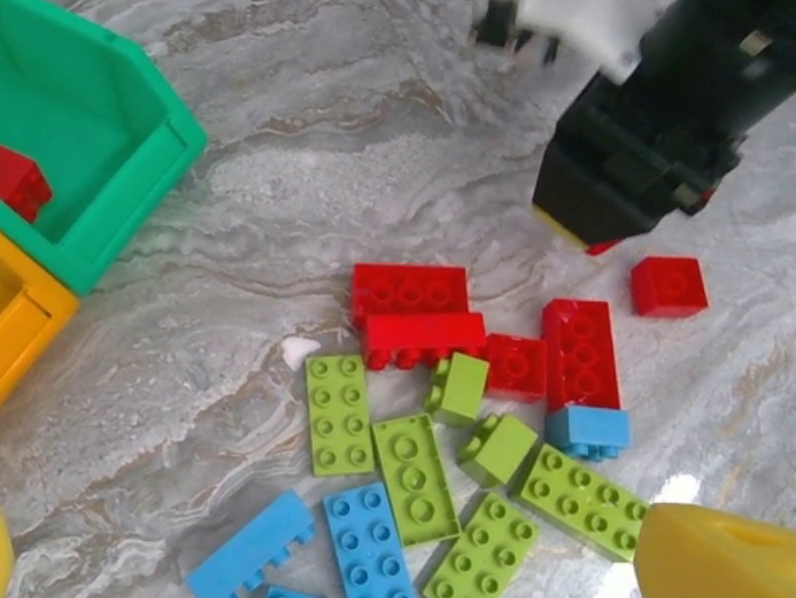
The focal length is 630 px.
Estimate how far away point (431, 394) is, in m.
0.33
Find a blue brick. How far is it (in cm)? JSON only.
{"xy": [366, 544], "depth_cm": 30.7}
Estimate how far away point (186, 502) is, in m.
0.33
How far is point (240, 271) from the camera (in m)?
0.38
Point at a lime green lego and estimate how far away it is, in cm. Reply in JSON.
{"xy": [485, 558], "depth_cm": 31.6}
